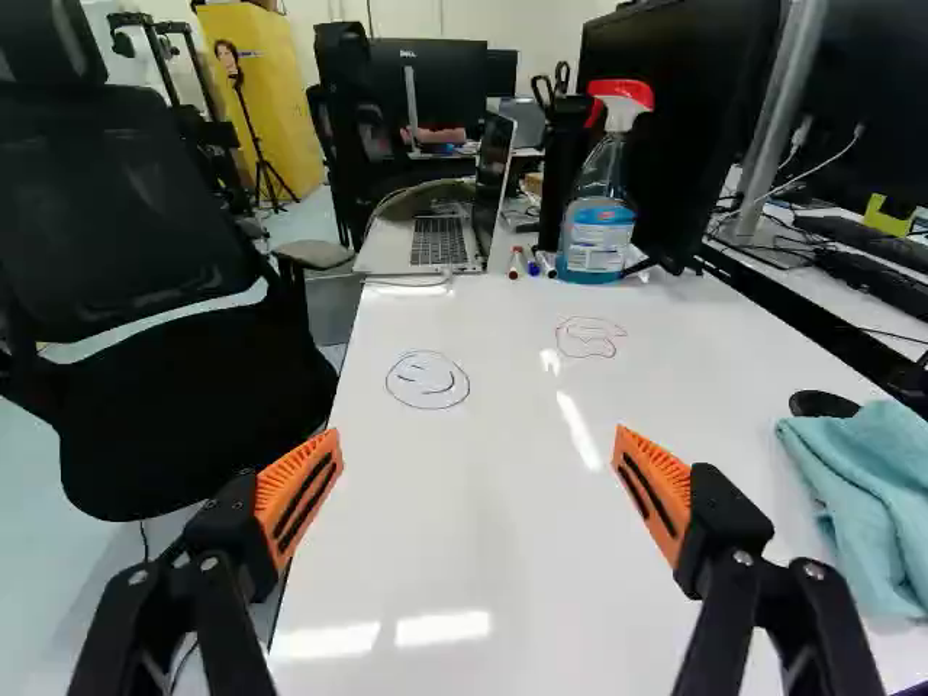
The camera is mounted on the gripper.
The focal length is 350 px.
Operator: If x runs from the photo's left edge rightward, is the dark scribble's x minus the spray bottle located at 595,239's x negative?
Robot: yes
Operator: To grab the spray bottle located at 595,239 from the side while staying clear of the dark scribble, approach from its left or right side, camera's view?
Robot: right
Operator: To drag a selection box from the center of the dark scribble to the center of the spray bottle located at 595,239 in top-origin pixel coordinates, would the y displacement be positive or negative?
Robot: negative
